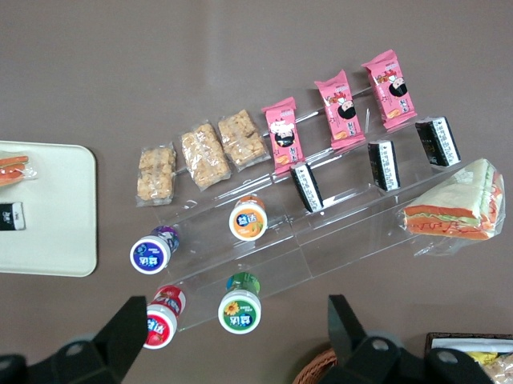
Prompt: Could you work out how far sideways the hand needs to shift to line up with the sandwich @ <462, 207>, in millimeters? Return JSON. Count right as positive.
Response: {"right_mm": 249}

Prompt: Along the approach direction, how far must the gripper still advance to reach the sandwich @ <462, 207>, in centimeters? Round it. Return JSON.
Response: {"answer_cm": 21}

